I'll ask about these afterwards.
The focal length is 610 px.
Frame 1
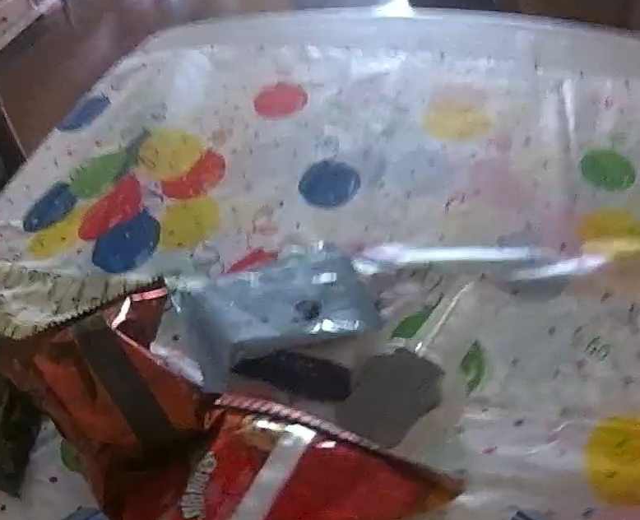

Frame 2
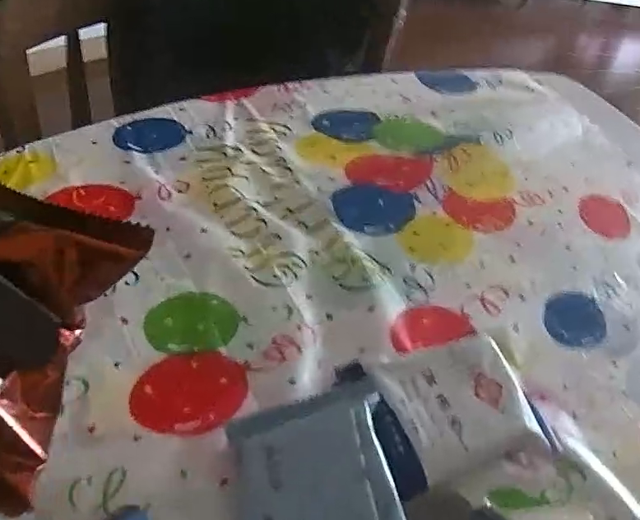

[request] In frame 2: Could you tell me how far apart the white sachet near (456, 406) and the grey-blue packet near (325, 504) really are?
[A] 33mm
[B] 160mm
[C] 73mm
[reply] C
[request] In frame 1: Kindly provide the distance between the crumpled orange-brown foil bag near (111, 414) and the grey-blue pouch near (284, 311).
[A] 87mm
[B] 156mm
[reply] A
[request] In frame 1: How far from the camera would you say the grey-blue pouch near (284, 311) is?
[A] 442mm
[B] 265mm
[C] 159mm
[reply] B
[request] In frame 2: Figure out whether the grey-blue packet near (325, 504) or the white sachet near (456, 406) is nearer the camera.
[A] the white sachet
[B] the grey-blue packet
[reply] B
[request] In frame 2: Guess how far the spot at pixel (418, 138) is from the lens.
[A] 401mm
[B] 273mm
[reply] A
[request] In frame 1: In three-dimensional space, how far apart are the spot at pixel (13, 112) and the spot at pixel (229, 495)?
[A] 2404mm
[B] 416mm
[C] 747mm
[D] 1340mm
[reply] A
